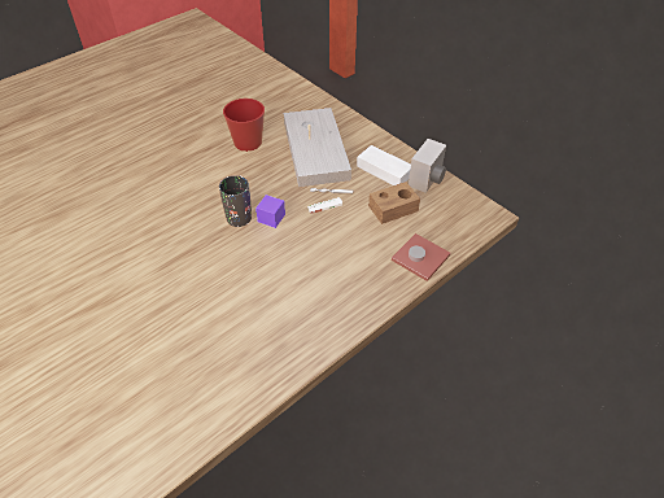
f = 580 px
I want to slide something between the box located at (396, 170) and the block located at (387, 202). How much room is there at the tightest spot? 1.9 cm
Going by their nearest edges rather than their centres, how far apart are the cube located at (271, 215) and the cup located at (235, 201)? 1.2 cm
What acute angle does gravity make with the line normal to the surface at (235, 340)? 0°
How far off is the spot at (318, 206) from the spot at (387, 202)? 13.4 cm
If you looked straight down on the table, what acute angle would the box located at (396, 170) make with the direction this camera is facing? 52°
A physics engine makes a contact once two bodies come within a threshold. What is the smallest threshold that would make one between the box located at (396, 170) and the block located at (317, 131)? 2.1 cm
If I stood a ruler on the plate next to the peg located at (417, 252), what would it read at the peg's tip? 1.0 cm
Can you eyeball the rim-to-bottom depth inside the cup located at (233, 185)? 8.2 cm
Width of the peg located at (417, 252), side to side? 2.9 cm
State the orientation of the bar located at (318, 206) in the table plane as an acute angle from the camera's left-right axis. 22°
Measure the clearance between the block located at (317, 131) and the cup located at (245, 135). 5.1 cm
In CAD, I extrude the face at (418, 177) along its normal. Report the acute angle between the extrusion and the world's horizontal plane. 0°
